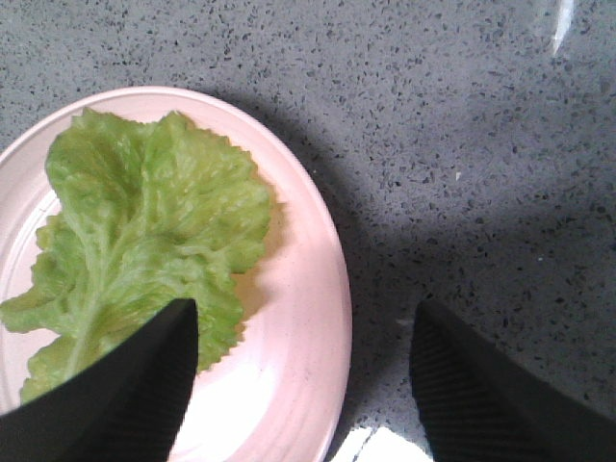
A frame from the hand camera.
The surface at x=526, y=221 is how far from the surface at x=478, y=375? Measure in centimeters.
about 11.4 centimeters

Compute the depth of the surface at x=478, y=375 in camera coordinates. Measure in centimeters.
about 8.4 centimeters

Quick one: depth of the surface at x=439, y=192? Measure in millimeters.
about 192 millimeters

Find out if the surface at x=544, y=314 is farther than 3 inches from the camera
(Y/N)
Y

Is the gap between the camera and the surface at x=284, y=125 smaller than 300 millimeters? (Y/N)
Y

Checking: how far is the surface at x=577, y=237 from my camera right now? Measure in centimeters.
about 17.6 centimeters

